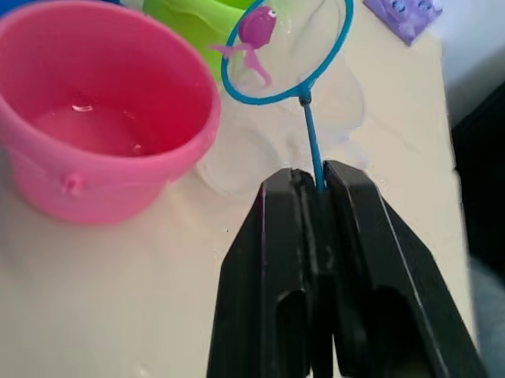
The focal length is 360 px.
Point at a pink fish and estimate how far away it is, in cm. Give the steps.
Location: (257, 26)
Edges: (244, 58), (275, 12)
Apparent size = √((275 − 244)² + (58 − 12)²) = 55 px
Actual size ≈ 2.8 cm
Distance from the camera = focal length × actual size ÷ apparent size = 360 × 2.8 ÷ 55 = 18.3 cm
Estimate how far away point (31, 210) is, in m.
0.210
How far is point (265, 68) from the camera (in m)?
0.180
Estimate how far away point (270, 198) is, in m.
0.072
